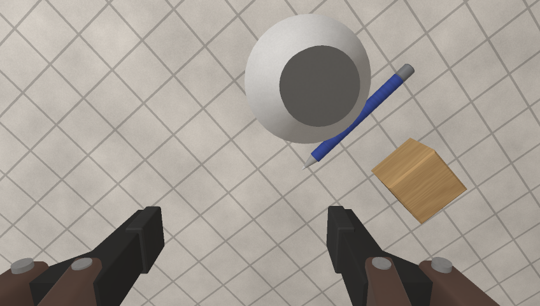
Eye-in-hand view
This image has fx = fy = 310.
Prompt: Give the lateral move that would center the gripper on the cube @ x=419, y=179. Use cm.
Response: 11.5 cm to the right to line up with the cube @ x=419, y=179.

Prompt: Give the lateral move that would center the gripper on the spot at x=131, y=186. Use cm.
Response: 10.9 cm to the left to line up with the spot at x=131, y=186.

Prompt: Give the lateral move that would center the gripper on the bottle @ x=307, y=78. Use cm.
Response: 2.4 cm to the right to line up with the bottle @ x=307, y=78.

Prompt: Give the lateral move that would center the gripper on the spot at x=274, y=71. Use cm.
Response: 1.1 cm to the right to line up with the spot at x=274, y=71.

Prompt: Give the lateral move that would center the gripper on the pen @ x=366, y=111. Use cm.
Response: 8.3 cm to the right to line up with the pen @ x=366, y=111.

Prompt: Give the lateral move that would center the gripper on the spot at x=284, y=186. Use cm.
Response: 2.1 cm to the right to line up with the spot at x=284, y=186.

